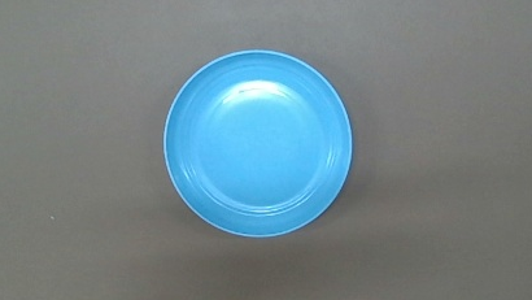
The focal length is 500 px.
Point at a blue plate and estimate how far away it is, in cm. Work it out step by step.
Pixel: (258, 144)
Edge pixels: (164, 144), (352, 144)
Size in the image = 352 - 164 = 188 px
True size: about 20.0 cm
Depth = focal length * true size / size in the image = 500 * 20.0 / 188 = 53.2 cm
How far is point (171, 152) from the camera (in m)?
0.541
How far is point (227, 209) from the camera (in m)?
0.553
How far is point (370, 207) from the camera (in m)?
0.558
